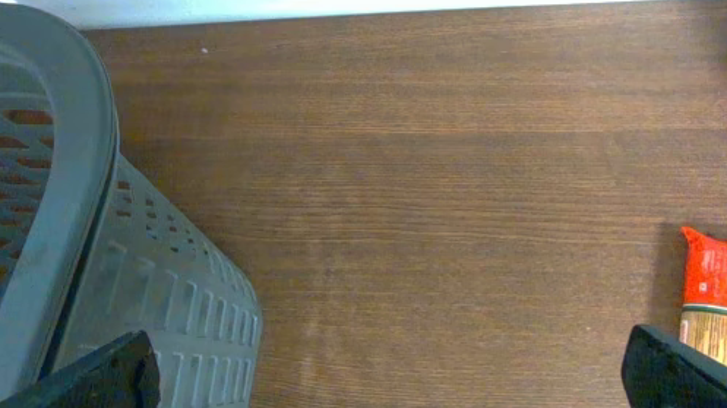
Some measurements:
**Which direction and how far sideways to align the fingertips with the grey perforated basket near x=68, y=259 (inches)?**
My estimate is 3.8 in to the left.

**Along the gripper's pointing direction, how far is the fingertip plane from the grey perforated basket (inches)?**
1.8 in from the fingertips.

